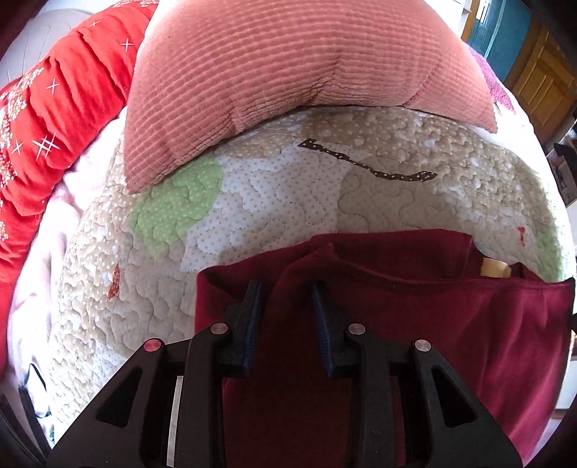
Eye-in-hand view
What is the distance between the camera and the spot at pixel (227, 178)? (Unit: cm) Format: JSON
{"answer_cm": 16}
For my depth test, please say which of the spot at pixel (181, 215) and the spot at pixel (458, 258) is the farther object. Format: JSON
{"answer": "spot at pixel (181, 215)"}
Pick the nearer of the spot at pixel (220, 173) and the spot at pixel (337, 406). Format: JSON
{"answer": "spot at pixel (337, 406)"}
